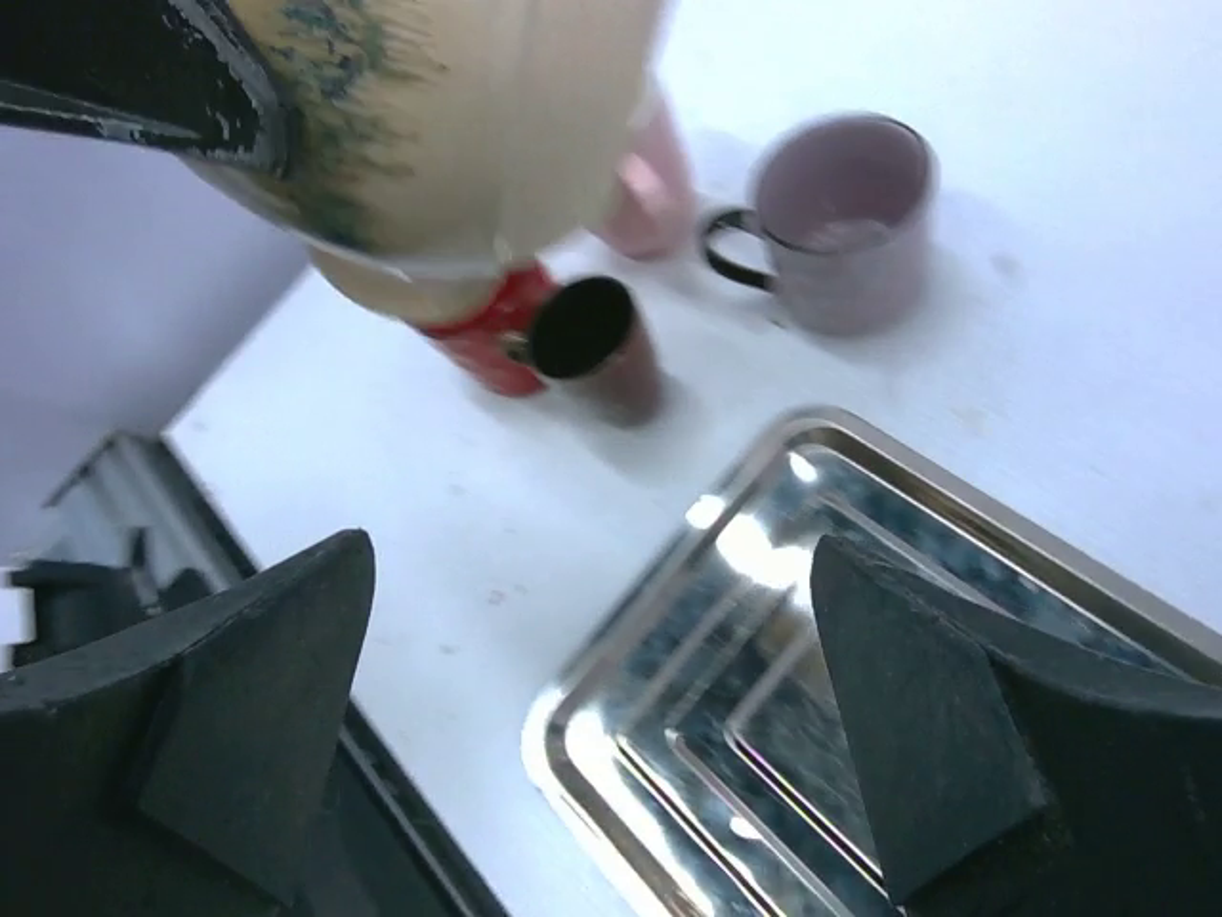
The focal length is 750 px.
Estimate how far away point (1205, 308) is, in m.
0.368
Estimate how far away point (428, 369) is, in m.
0.551
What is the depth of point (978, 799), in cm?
8.4
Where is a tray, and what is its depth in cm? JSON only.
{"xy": [690, 749], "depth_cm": 37.6}
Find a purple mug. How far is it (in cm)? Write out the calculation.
Pixel: (846, 186)
Edges: (768, 157), (917, 297)
Size in the image = sqrt((917 - 768)**2 + (297 - 157)**2) = 204 px
True size ~ 11.2 cm
Distance = focal length * true size / size in the image = 750 * 11.2 / 204 = 41.2 cm
